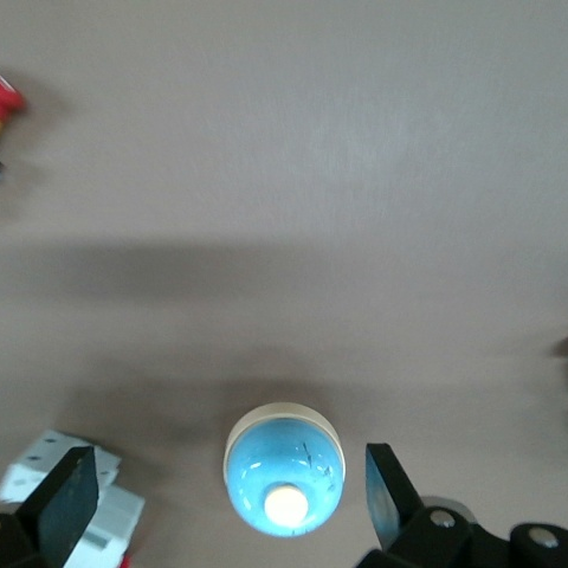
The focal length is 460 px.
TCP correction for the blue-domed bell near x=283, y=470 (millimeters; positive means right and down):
[22, 31]
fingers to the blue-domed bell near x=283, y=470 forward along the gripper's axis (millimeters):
44
